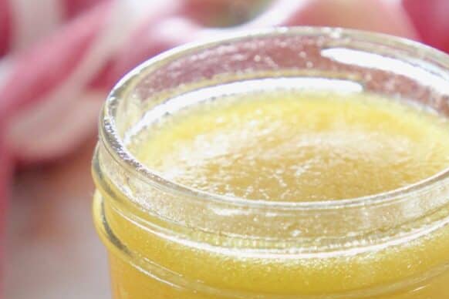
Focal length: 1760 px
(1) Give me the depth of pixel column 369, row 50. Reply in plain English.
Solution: It's about 356 millimetres away.
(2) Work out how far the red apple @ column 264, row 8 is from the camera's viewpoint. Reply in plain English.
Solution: Around 540 millimetres.
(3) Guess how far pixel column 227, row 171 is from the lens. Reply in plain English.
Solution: Somewhere near 327 millimetres.
